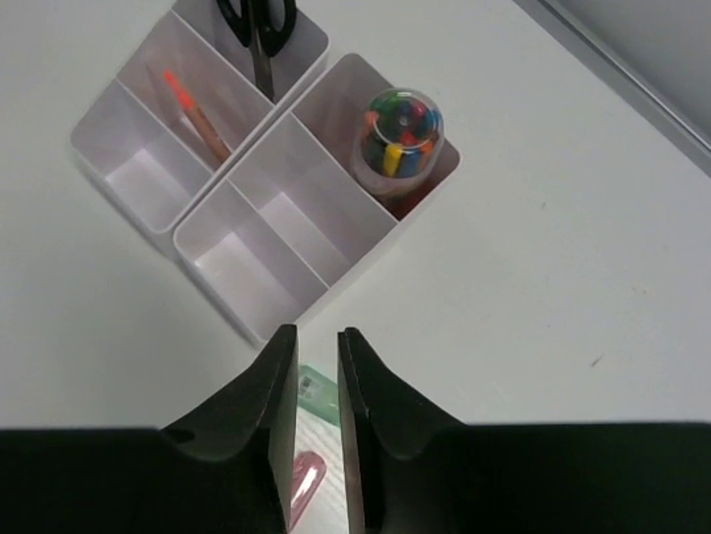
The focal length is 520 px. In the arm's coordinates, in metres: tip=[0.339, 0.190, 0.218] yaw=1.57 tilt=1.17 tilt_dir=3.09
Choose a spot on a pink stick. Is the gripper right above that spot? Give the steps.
Pink stick: pixel (200, 116)
Spot straight below the gripper: (283, 392)
Offset right in the picture ~ -0.062 m
Offset up in the picture ~ 0.179 m
Picture right, in the arm's axes = (cos(yaw), sin(yaw)) = (cos(1.57), sin(1.57)) = (0.001, 1.000)
Picture up, in the arm's axes = (-sin(yaw), cos(yaw)) = (-1.000, 0.001)
Move = offset right * picture right + offset up * picture up = -0.062 * (0.001, 1.000) + 0.179 * (-1.000, 0.001) = (-0.179, -0.062) m
Goal = tip + move = (0.339, 0.190) + (-0.179, -0.062) = (0.160, 0.128) m
Distance to move = sqrt((-0.179)**2 + (-0.062)**2) = 0.189 m
Lined up (within 0.02 m)? 0.189 >= 0.02, so no
